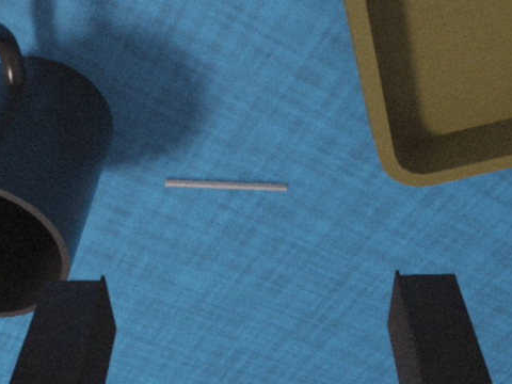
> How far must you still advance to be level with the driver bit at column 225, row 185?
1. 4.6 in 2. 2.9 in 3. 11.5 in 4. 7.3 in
4
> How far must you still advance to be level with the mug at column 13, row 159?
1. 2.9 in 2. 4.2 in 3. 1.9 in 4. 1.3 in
2
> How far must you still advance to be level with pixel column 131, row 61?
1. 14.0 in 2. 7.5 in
2
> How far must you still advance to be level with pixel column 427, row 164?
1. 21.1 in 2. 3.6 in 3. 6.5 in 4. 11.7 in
3
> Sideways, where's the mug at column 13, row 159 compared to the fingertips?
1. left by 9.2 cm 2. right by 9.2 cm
1
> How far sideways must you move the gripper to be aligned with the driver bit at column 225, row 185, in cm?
left by 1.6 cm
